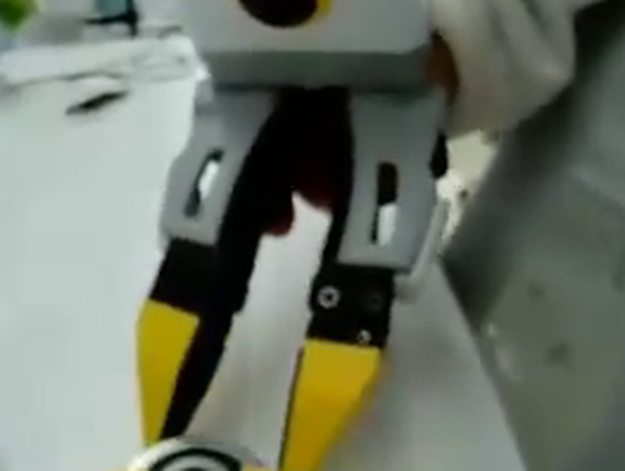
Question: I'd like the distance from the camera to pixel x=402, y=407. (Unit: millimetres) Leave out the unit.
Answer: 177

Question: I'd like the distance from the camera to pixel x=77, y=329. (Unit: millimetres) Leave out the unit.
Answer: 198

Question: I'd like the distance from the camera to pixel x=27, y=405. (Unit: millimetres) Leave out the unit.
Answer: 154

Question: I'd like the distance from the camera to pixel x=158, y=341. (Unit: millimetres) Leave out the unit.
Answer: 145

Question: I'd like the distance from the camera to pixel x=412, y=167. (Unit: millimetres) Leave out the unit.
Answer: 148

Question: I'd like the distance from the camera to pixel x=41, y=415. (Unit: millimetres) Leave out the unit.
Answer: 151

Question: distance from camera to pixel x=141, y=234 in millimetres? Leave out the unit.
Answer: 283

